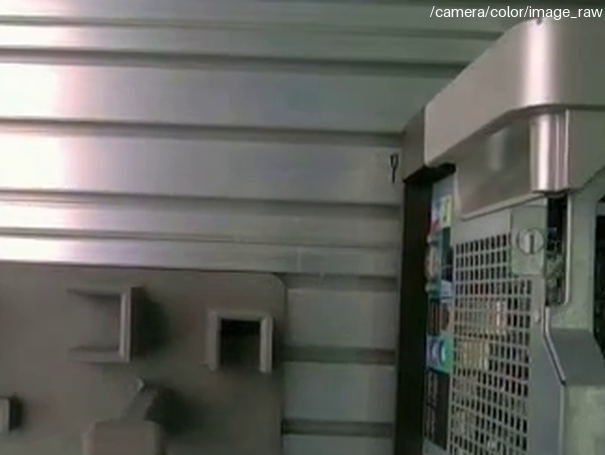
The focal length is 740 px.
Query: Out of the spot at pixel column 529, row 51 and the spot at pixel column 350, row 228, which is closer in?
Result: the spot at pixel column 529, row 51
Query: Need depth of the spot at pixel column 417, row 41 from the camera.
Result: 430mm
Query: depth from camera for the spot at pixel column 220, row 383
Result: 392mm
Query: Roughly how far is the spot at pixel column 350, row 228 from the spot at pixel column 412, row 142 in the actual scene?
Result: 58mm
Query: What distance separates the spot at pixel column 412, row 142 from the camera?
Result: 389mm
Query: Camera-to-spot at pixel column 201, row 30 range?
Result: 416mm
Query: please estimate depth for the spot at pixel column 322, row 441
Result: 403mm
